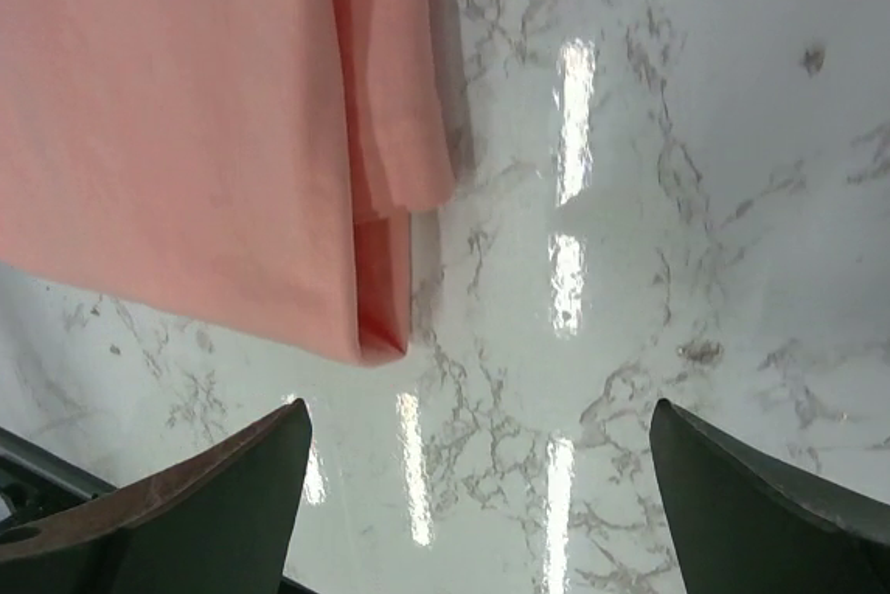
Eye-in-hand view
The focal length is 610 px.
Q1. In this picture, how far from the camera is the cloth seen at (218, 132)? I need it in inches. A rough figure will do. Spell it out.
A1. Eight inches.

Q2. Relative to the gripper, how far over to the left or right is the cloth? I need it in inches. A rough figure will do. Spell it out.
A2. Left by three inches.

